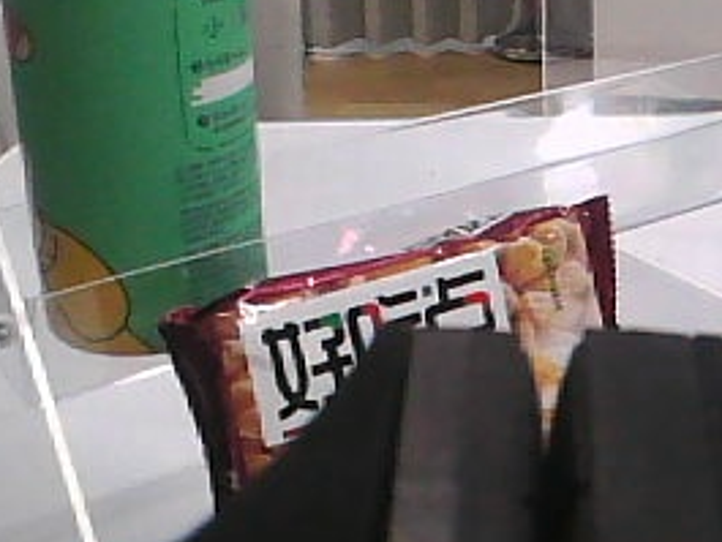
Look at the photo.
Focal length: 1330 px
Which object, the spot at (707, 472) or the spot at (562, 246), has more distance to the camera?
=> spot at (562, 246)
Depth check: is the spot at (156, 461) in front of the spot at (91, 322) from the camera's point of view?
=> no
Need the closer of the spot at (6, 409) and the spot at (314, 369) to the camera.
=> spot at (314, 369)
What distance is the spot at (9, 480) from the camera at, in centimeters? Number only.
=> 54.4
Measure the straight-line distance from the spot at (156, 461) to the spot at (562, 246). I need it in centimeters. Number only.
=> 21.6
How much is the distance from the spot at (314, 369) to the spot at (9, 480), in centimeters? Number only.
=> 22.1
